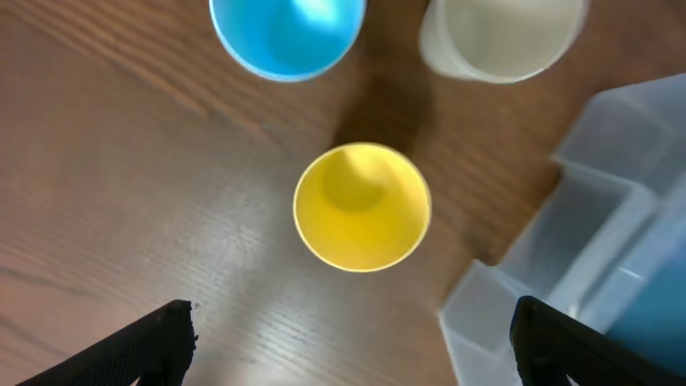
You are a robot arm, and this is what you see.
**Which way should you move, and how far in each direction, so you point directly at the cream cup at pixel (502, 39)?
A. left 0.105 m, up 0.063 m
B. left 0.105 m, down 0.063 m
C. right 0.105 m, up 0.063 m
D. right 0.105 m, down 0.063 m**
C

**Is the blue cup at pixel (287, 32) on the gripper's right or left side?
A. left
B. right**
A

**After going 0.06 m forward, am I still short of the container at pixel (600, 225)?
A. Yes
B. No**
A

**wrist cam: the blue cup at pixel (287, 32) above or below the jaws' center line, how far
A. down 0.066 m
B. up 0.066 m**
B

**What is the forward (approach-axis) distance from the jaw tips to the yellow cup at pixel (363, 206)?
A. 0.125 m
B. 0.176 m**
B

**The yellow cup at pixel (363, 206): left or right of the hand?
A. left
B. right**
B

**Is the container at pixel (600, 225) leftwards compared to the claw?
A. Yes
B. No**
B

